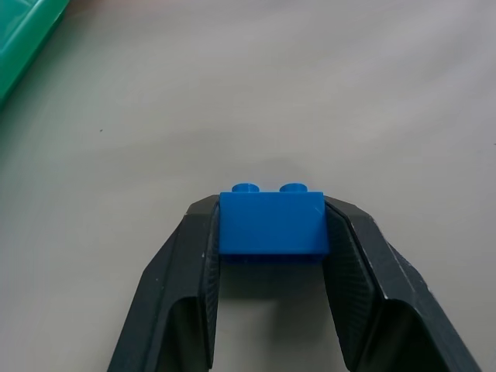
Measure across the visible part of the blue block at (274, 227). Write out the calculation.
Actual size ≈ 1.9 cm
Endpoints: (274, 191), (274, 256)
Size in the image = 256 − 191 = 65 px
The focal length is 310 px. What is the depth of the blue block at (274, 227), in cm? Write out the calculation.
Depth = focal length × actual size / size in the image = 310 × 1.9 / 65 = 9.1 cm
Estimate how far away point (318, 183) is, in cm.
10.7
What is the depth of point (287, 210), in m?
0.091
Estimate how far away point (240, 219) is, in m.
0.091
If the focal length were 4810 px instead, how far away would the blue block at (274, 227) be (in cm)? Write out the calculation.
Depth = focal length × actual size / size in the image = 4810 × 1.9 / 65 = 140.6 cm
